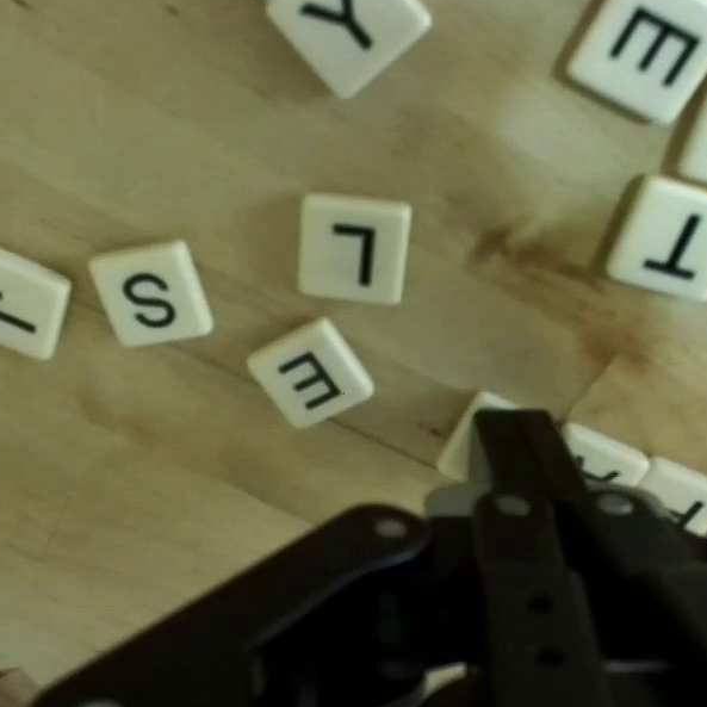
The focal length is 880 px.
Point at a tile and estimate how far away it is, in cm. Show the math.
Location: (352, 268)
Opposite edges: (299, 242), (407, 255)
Span in pixels = √((407 - 299)² + (255 - 242)²) = 109 px
Physical span ≈ 1.9 cm
Depth = focal length · physical span / span in pixels = 880 · 1.9 / 109 = 15.3 cm
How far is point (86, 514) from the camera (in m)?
0.201
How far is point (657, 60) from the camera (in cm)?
13.1
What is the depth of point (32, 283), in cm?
16.3
